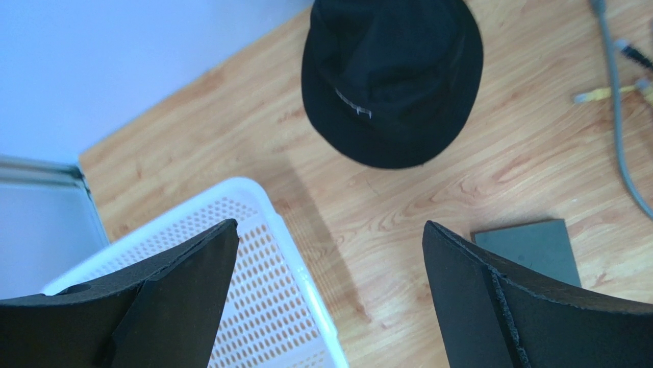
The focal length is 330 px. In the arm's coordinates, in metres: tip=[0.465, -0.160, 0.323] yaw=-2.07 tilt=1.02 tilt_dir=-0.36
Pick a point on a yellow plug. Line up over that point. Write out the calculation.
Yellow plug: pixel (602, 93)
Spot straight below the gripper: (382, 230)
Offset right in the picture ≈ 0.264 m
Offset up in the picture ≈ 0.163 m
Picture right, in the arm's axes = (cos(yaw), sin(yaw)) = (cos(-2.07), sin(-2.07)) = (-0.479, -0.878)
Picture up, in the arm's axes = (-sin(yaw), cos(yaw)) = (0.878, -0.479)
Move = offset right × picture right + offset up × picture up = 0.264 × (-0.479, -0.878) + 0.163 × (0.878, -0.479) = (0.017, -0.310) m
Goal = tip + move = (0.465, -0.160) + (0.017, -0.310) = (0.482, -0.470) m
Length of the move = √(0.017² + (-0.310)²) = 0.310 m
Already lined up (within 0.02 m)? 0.310 ≥ 0.02, so no
